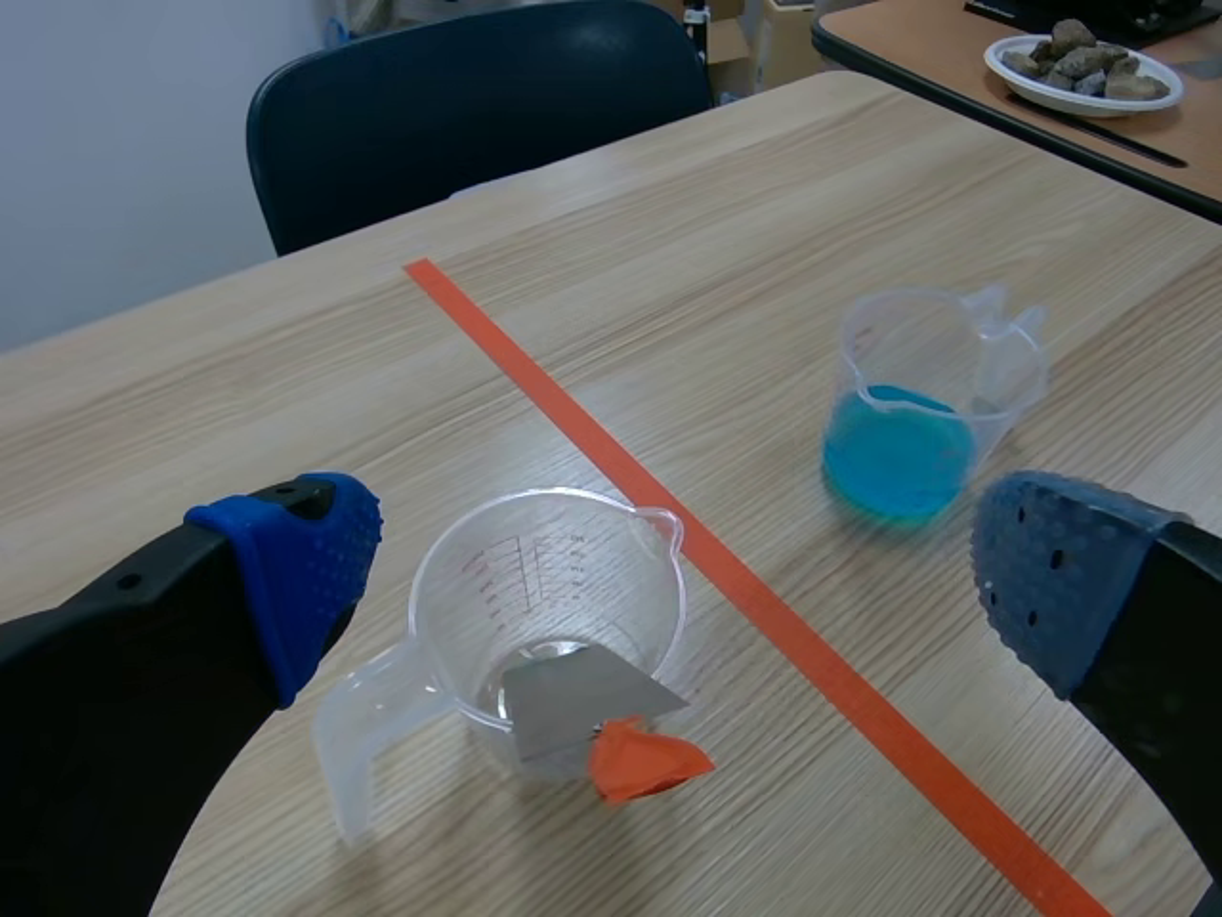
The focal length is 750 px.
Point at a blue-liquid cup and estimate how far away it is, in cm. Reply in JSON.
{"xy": [940, 373], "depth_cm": 40.7}
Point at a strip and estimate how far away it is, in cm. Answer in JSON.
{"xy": [930, 772], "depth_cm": 30.3}
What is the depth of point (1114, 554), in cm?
8.3
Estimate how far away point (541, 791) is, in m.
0.29
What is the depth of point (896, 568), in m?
0.37
